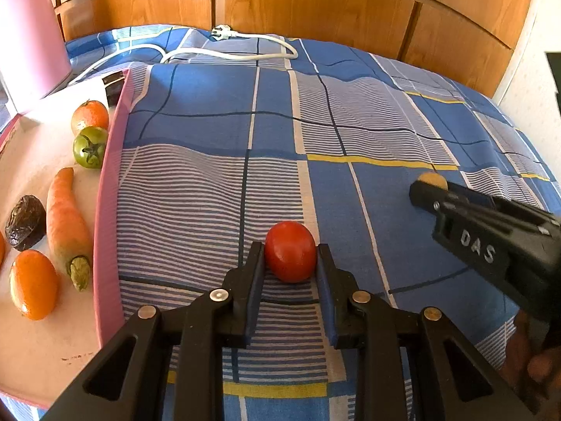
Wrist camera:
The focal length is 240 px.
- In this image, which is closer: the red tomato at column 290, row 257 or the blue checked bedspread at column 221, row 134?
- the red tomato
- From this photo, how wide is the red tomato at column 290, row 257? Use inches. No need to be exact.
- 1in
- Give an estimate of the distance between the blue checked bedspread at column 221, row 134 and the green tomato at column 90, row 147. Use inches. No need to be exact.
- 4in
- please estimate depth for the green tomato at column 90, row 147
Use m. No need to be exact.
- 0.12m
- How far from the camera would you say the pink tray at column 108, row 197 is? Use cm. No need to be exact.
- 11cm
